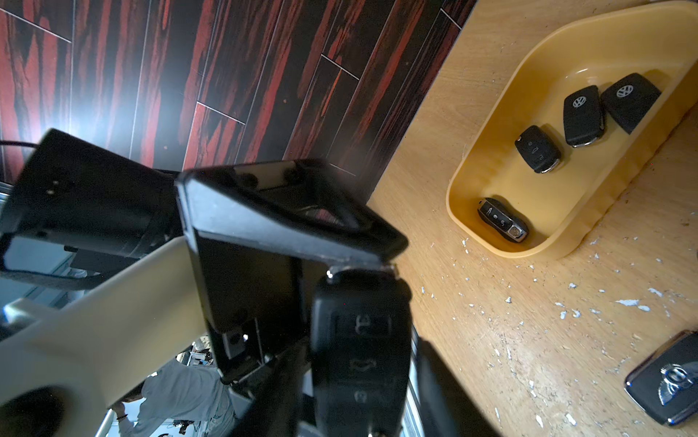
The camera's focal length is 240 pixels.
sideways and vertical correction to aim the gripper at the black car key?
Right 0.1 cm, up 1.5 cm.
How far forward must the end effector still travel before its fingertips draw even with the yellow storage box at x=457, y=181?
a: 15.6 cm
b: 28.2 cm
b
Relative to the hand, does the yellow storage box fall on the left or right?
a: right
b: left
a
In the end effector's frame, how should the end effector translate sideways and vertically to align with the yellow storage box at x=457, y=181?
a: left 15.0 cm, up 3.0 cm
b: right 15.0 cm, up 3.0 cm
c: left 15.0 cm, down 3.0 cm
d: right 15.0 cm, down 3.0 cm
d
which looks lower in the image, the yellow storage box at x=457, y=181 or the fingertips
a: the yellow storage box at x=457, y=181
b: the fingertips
b
